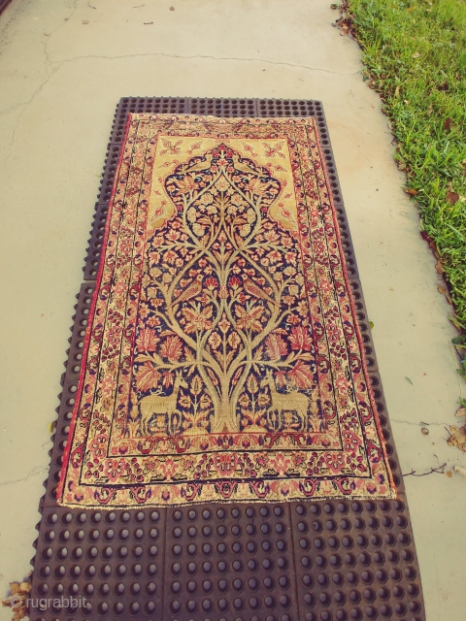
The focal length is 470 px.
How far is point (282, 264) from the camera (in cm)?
164.1
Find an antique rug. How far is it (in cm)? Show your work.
Location: (221, 327)
Endpoints: (221, 120), (224, 499)
Size in pixels = √((224 − 221)² + (499 − 120)²) = 379 px
Actual size ≈ 122.0 cm
Distance from the camera = focal length × actual size ÷ size in pixels = 470 × 122.0 ÷ 379 = 151.3 cm
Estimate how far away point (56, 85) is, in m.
2.09
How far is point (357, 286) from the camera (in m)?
1.64
